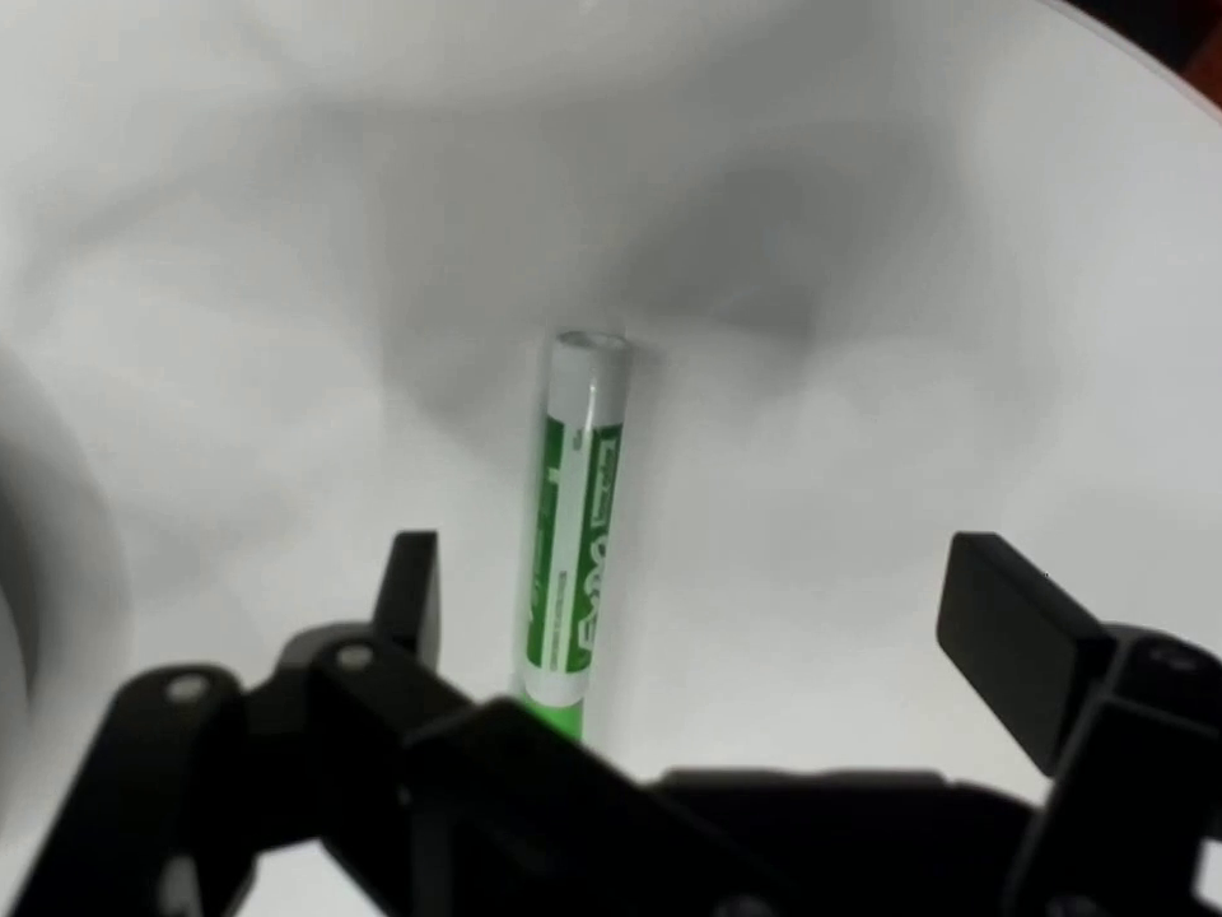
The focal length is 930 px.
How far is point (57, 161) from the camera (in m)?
0.204
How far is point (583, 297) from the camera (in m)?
0.214
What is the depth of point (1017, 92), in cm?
19.5
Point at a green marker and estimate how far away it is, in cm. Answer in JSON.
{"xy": [575, 485], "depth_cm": 21.5}
